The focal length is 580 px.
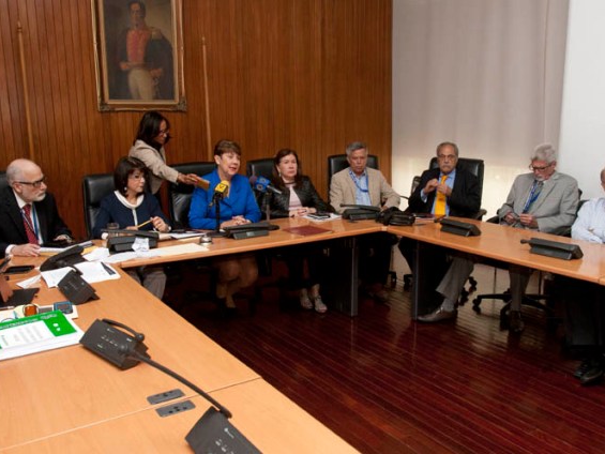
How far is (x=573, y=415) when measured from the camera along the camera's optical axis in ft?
8.93

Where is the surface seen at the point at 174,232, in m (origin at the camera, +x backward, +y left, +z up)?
(-3.63, 0.80, -0.04)

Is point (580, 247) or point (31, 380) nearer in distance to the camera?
point (31, 380)

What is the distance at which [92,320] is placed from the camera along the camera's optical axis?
2.12m

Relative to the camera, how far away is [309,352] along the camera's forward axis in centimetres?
353

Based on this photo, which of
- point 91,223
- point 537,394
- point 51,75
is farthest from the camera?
point 51,75

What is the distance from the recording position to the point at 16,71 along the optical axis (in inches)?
175

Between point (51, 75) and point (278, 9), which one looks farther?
point (278, 9)

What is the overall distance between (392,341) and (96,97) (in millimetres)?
3080

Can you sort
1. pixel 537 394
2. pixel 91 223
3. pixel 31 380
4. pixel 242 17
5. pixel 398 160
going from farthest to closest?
pixel 398 160 → pixel 242 17 → pixel 91 223 → pixel 537 394 → pixel 31 380

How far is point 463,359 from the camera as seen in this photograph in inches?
134

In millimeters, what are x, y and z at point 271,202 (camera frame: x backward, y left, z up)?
(-4455, 239, 186)

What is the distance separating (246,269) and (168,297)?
30.2 inches

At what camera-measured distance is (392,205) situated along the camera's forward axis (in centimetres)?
470

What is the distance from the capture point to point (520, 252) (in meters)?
3.16

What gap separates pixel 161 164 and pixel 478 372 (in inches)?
102

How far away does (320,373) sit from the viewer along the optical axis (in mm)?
3243

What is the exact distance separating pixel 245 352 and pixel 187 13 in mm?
3157

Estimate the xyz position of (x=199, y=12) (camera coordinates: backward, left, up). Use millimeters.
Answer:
(-5193, 921, 1925)

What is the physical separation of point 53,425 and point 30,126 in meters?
3.65

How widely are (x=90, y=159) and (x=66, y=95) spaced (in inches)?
20.9

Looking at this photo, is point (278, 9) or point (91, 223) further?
point (278, 9)

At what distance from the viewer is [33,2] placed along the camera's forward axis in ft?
14.6
